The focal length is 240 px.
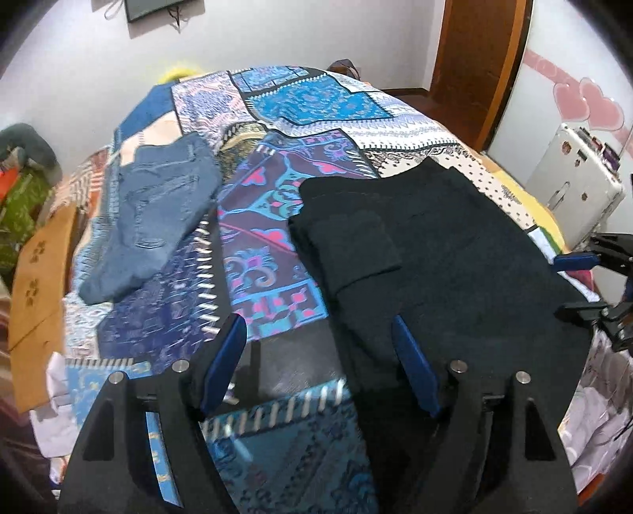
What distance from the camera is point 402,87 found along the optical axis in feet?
5.759

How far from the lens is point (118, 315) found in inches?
7.99

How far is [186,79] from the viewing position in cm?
48.1

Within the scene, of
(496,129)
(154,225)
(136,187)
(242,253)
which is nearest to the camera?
(242,253)

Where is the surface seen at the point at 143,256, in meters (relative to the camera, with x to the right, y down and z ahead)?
(-0.225, 0.002, 0.255)

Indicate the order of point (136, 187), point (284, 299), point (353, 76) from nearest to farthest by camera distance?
point (284, 299)
point (136, 187)
point (353, 76)

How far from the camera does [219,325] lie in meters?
0.157

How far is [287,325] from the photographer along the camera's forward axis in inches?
6.14

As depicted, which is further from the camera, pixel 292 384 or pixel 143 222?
pixel 143 222

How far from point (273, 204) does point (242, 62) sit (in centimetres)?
139.0

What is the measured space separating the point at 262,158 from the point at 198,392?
0.890 ft

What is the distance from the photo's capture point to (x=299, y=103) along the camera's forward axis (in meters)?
0.419

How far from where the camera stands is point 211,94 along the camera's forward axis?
0.469 meters

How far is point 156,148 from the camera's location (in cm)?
36.9

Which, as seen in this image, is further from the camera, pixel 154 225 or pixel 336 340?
pixel 154 225

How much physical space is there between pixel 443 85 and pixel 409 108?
1.920 metres

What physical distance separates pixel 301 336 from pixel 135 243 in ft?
0.924

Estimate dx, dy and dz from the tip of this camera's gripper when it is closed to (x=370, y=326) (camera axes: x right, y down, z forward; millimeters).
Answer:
(29, 4, -3)

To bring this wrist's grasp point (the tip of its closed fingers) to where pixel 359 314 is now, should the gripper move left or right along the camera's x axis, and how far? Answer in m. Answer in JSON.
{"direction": "right", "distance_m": 0.023}

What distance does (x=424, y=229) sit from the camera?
6.85 inches

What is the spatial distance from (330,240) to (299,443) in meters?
0.127

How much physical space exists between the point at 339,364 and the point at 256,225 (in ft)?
0.474

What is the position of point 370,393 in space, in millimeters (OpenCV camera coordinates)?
(28, 74, 113)

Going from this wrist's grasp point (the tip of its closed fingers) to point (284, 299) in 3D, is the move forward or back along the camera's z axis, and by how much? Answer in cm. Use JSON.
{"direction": "forward", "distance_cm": 4.0}

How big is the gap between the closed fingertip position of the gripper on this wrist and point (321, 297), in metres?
0.042

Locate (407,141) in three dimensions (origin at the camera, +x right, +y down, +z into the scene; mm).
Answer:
(152, -192, 362)
